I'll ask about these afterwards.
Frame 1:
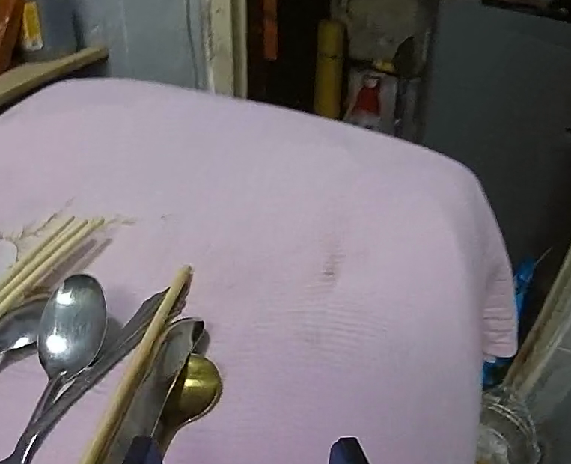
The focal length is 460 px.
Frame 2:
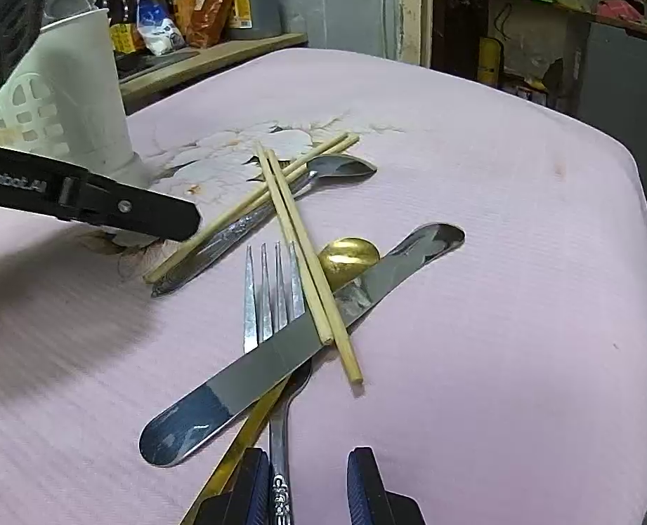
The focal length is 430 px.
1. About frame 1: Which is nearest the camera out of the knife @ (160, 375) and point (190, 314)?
the knife @ (160, 375)
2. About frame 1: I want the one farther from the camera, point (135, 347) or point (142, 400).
point (135, 347)
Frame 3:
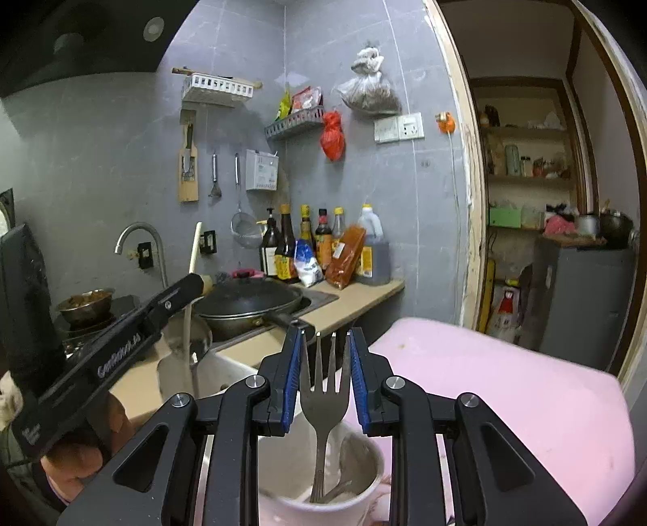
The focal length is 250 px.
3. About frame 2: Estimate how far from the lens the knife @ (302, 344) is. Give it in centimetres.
around 15.2 cm
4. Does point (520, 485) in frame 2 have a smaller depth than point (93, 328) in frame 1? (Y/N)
Y
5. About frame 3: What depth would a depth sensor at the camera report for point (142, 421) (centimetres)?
around 22.5 cm
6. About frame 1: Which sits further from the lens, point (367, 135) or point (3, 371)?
point (367, 135)
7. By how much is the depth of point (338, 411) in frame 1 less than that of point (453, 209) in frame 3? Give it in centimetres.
47.8 cm
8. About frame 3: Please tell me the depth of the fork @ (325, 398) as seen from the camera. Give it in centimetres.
around 9.5 cm
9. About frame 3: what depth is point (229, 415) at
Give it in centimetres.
around 6.0 cm
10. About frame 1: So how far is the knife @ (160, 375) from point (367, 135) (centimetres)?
around 28.6 cm
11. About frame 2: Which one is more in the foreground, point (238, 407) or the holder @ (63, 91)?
point (238, 407)
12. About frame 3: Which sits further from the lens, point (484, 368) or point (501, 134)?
point (501, 134)
